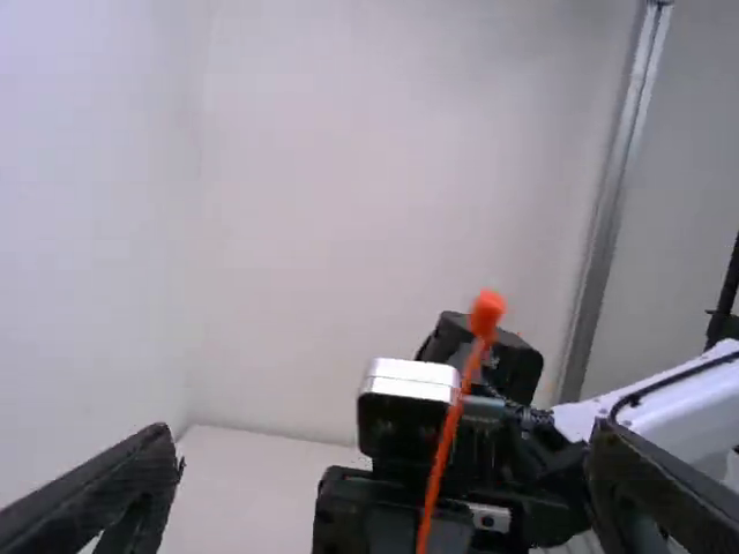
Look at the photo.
- Determine whether the surface at column 188, row 476 is positioned at a distance of less than 2000 mm from the camera. Return JSON.
- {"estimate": true}
- How far away does the surface at column 331, row 199 sit from the point where this was shot (millimetres)? Return JSON.
- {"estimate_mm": 912}
- What's the depth of the surface at column 214, row 472 in this frame (millimetres)? Return JSON.
- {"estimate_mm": 848}
- How far is it from the surface at column 331, row 199 over to the surface at column 601, row 135 (millimetres)? Return JSON.
- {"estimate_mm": 537}
- How far apart, point to point, are the surface at column 601, row 150 and the surface at column 214, row 472 (millimetres)? Return JSON.
- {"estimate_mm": 964}
- Need depth of the surface at column 178, row 423 from the camera. In millimetres, please. Return JSON.
- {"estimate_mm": 949}
- How far away from the viewer does the surface at column 338, row 88 sit (millimetres)? Return JSON.
- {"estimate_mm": 873}
